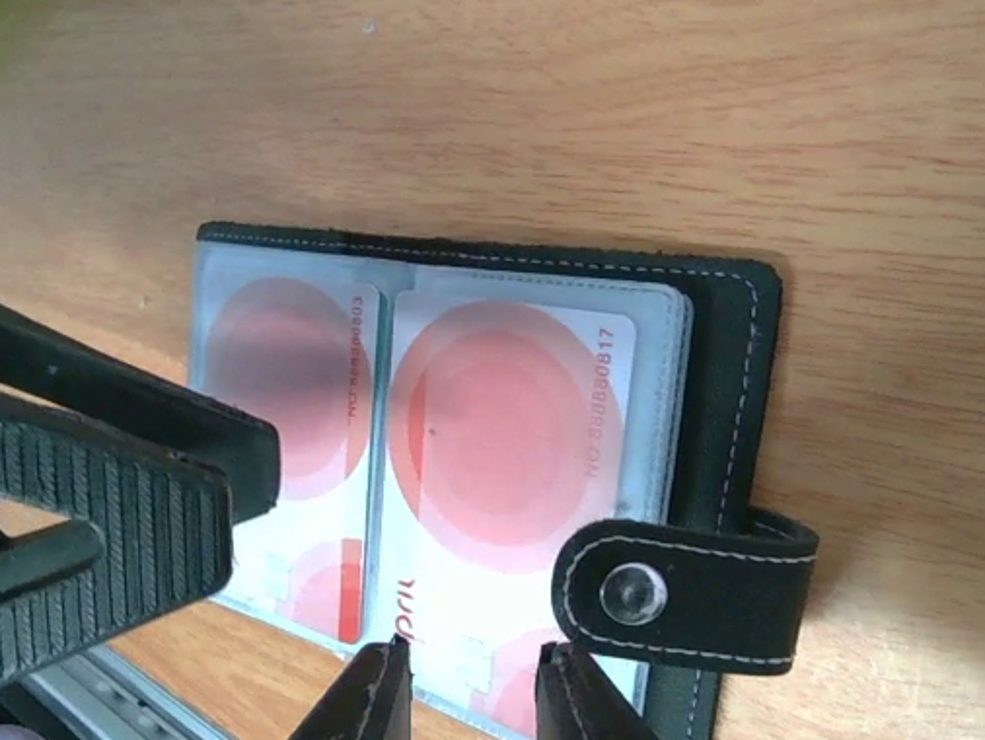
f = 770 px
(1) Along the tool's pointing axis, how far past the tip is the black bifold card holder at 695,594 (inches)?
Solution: Looks like 0.8 inches.
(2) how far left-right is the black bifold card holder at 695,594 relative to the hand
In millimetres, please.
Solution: 34 millimetres right, approximately.
